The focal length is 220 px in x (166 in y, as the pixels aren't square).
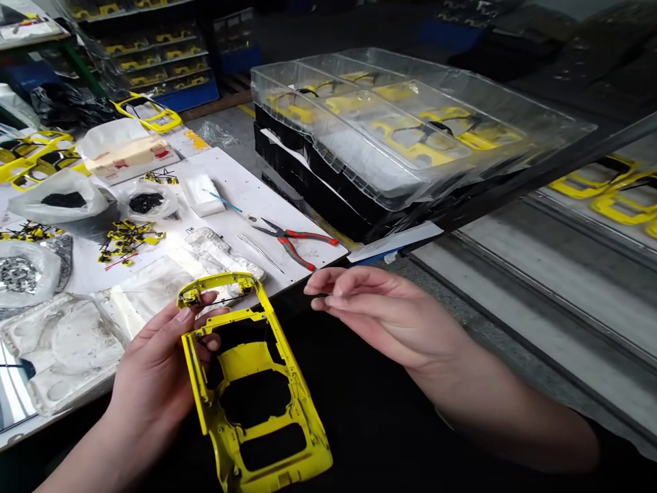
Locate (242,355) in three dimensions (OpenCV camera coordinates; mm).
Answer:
(-98, 168, 229)

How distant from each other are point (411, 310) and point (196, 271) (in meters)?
0.304

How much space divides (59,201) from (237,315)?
0.428 m

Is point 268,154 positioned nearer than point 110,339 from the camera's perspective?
No

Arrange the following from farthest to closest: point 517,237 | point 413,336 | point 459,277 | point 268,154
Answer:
point 459,277, point 517,237, point 268,154, point 413,336

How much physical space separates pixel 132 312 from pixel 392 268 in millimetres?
1227

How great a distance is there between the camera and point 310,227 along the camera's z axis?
0.415 m

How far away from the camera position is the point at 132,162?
1.185 ft

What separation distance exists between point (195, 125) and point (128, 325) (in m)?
1.882

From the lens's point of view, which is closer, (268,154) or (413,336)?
(413,336)

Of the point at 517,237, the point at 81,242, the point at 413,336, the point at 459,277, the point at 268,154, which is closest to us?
the point at 413,336

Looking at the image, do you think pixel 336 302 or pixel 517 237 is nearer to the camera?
pixel 336 302

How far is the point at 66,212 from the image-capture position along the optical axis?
238 millimetres

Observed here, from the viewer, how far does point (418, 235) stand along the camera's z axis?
0.821 metres

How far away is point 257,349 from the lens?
23.8 cm

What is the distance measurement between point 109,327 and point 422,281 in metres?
1.306

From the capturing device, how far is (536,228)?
103.4 centimetres

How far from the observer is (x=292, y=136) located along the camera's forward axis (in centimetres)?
56.6

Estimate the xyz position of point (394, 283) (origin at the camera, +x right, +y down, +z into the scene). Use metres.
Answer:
(0.061, 0.048, 0.238)

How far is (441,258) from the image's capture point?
1252mm

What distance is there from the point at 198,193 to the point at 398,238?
2.083 ft

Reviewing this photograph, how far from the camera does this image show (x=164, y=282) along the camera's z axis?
29.4 centimetres

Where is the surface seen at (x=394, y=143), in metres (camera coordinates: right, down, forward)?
(0.135, -0.298, 0.537)
